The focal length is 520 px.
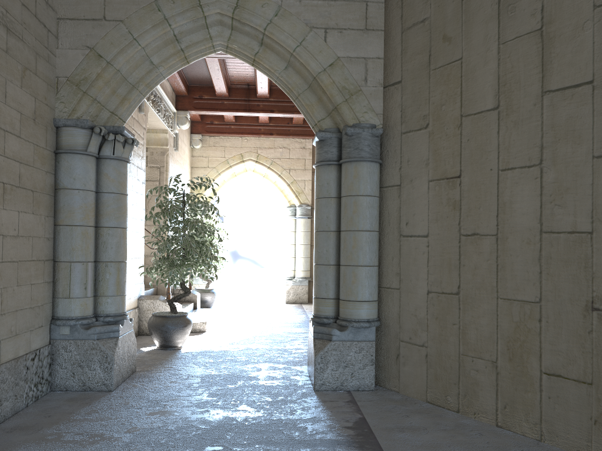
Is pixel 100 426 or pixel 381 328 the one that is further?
pixel 381 328

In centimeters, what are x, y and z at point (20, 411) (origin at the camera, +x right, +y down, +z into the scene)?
(-155, 90, 288)

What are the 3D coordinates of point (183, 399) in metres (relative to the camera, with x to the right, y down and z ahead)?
(-0.72, 0.91, 3.18)

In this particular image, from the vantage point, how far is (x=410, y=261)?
131 inches

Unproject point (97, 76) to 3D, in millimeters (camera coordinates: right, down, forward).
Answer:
(-1313, -1121, 3357)

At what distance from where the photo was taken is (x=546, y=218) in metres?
2.53

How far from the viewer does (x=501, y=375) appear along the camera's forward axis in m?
2.73

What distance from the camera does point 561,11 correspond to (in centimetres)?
248

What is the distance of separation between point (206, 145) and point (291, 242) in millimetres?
2270

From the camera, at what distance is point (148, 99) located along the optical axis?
5.77 metres

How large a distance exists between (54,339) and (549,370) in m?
2.87

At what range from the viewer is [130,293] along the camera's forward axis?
5221 mm

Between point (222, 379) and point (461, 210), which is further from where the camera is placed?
point (222, 379)

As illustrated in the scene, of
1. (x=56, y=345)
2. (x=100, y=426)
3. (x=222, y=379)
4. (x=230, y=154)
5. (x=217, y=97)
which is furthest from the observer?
(x=230, y=154)

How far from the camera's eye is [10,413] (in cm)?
278

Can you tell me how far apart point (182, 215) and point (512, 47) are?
305cm

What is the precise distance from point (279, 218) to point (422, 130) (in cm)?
794

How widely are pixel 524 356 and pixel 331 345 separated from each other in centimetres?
122

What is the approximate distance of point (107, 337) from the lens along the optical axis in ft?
11.1

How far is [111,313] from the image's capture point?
138 inches

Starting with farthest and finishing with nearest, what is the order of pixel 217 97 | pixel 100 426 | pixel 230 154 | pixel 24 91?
pixel 230 154
pixel 217 97
pixel 24 91
pixel 100 426

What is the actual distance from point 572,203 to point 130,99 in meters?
2.78

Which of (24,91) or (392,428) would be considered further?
(24,91)
